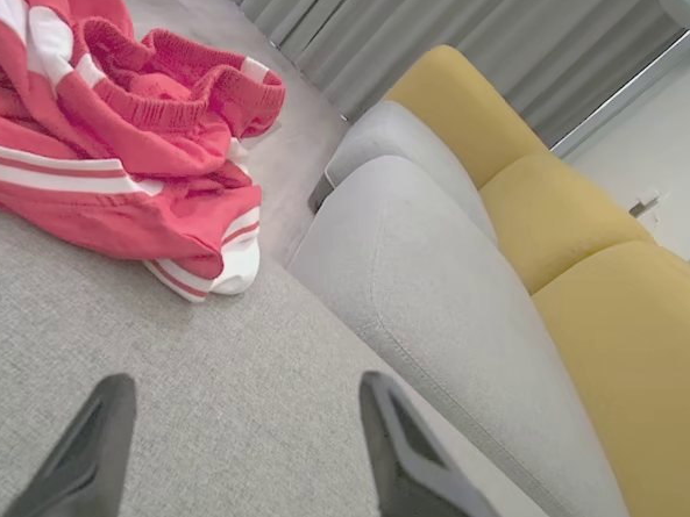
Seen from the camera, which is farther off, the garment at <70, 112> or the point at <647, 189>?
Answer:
The point at <647, 189>
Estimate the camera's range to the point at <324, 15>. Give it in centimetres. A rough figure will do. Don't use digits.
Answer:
Three hundred fifty-two centimetres
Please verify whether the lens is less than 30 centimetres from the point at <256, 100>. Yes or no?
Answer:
No
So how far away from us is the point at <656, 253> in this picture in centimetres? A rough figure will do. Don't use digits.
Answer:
One hundred fifty-five centimetres
